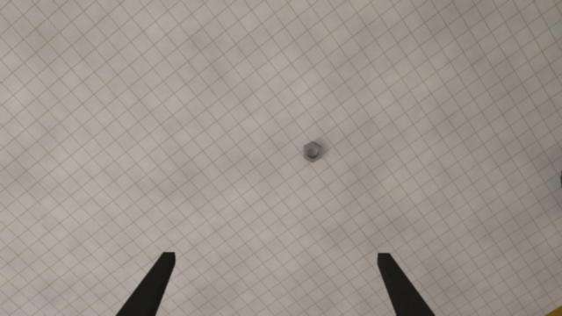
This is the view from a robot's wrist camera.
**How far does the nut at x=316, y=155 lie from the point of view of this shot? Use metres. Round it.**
0.43

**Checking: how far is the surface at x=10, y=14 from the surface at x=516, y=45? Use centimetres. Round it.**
43

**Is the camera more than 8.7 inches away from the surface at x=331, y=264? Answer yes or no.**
yes

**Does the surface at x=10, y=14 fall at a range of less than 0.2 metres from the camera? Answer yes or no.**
no

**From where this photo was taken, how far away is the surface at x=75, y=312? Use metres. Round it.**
0.48

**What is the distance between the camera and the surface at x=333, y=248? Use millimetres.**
466

